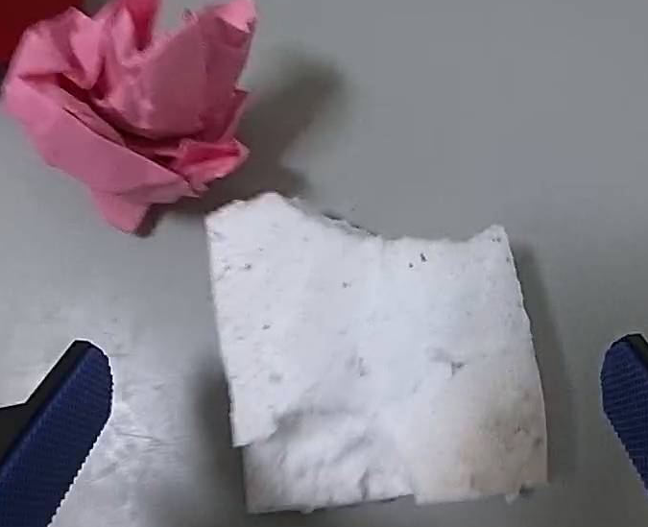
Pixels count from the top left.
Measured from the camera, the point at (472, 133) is 6 in away.
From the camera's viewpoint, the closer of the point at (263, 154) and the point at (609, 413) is the point at (609, 413).
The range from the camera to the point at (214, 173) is 5 in.
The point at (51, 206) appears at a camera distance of 6 in.
